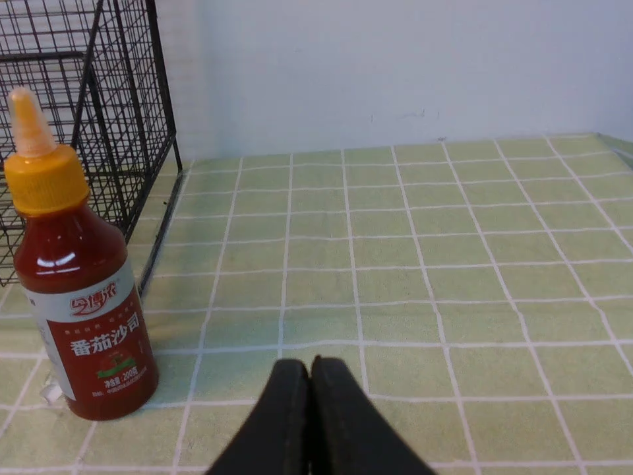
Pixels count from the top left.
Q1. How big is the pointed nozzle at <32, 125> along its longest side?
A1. 29 mm.

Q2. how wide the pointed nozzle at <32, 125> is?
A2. 15 mm.

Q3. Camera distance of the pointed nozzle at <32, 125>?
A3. 252 mm.

